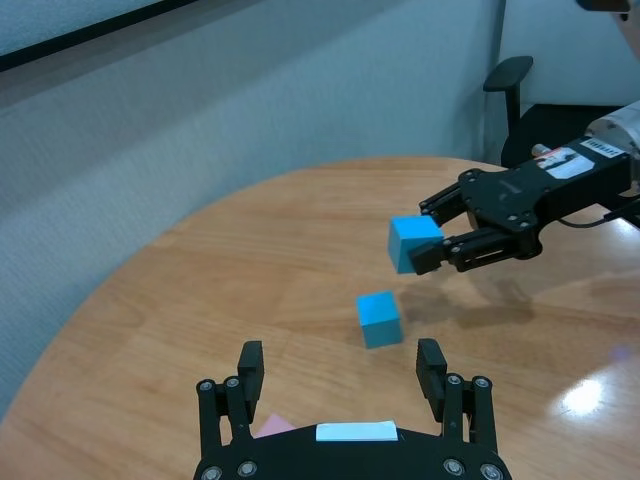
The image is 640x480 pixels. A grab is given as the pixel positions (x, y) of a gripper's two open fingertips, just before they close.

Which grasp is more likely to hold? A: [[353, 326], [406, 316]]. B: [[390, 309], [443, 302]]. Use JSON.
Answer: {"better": "A", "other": "finger_hits_object"}

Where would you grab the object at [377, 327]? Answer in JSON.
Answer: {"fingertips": [[349, 331], [411, 319]]}

